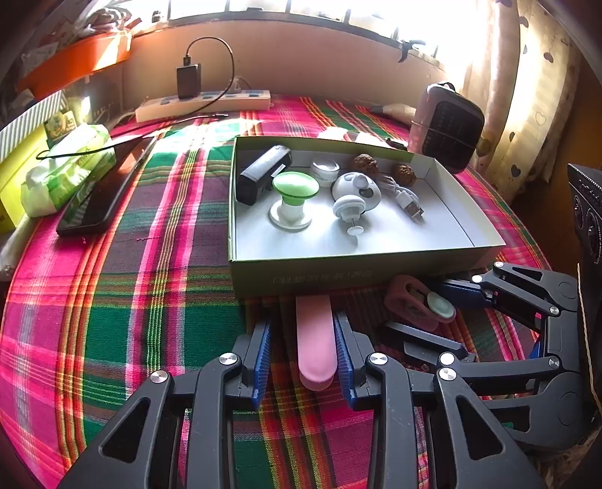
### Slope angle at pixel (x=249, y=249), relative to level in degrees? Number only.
3

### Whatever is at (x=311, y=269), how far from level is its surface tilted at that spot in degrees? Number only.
90

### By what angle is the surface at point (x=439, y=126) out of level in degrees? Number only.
84

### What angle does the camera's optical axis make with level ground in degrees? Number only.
49

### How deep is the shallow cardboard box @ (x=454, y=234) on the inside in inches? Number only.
1.4

